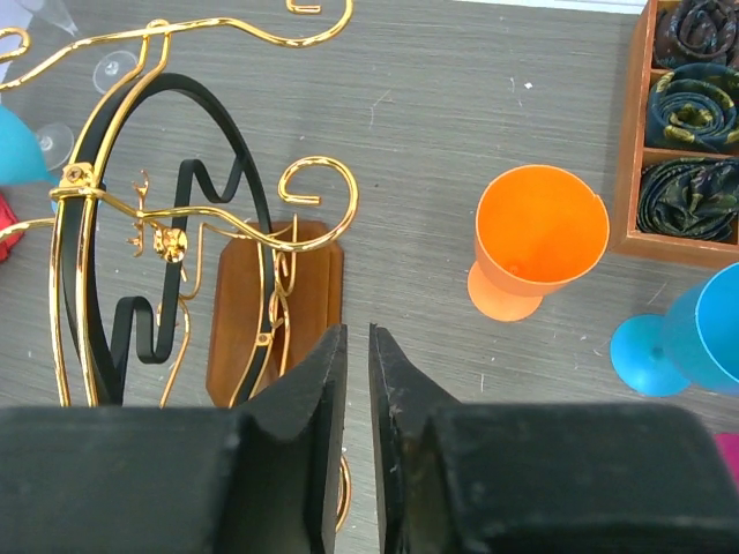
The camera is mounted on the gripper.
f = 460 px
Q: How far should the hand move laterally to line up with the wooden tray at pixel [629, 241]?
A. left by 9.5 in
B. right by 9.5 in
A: B. right by 9.5 in
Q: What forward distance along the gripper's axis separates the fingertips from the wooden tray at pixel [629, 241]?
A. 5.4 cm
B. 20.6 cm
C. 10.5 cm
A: B. 20.6 cm
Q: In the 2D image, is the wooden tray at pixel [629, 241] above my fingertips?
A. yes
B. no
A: A. yes
